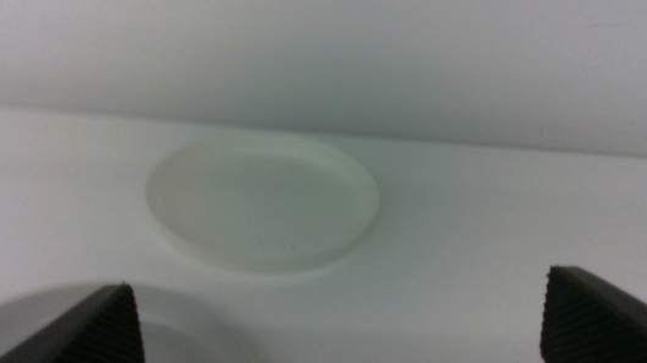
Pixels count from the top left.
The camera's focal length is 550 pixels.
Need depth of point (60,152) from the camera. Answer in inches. 19.2
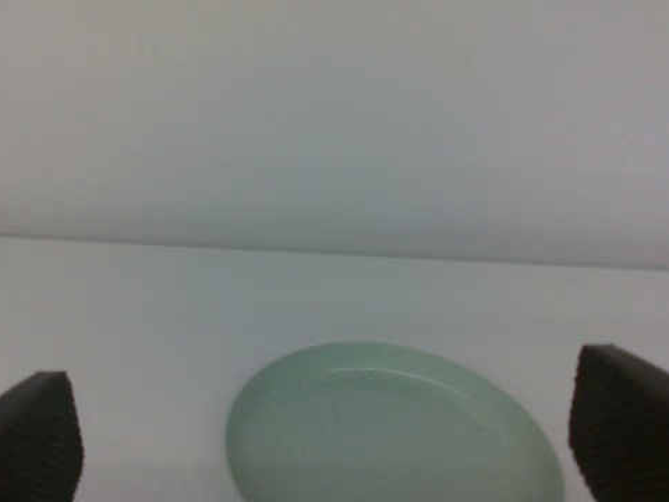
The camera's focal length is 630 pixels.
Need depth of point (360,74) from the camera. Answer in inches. 21.7
